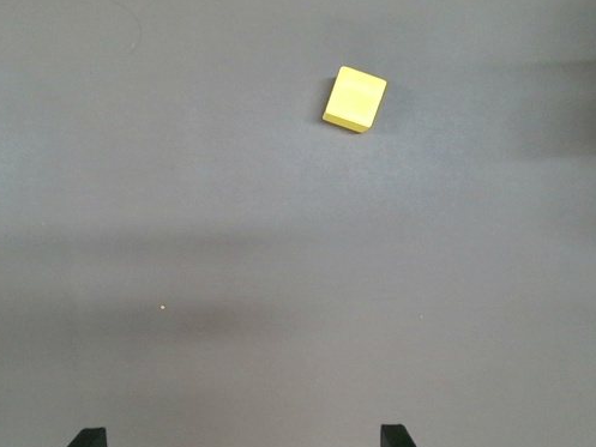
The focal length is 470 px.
open gripper how much for the yellow block (centimeters)? Answer in JSON.

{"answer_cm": 4.8}

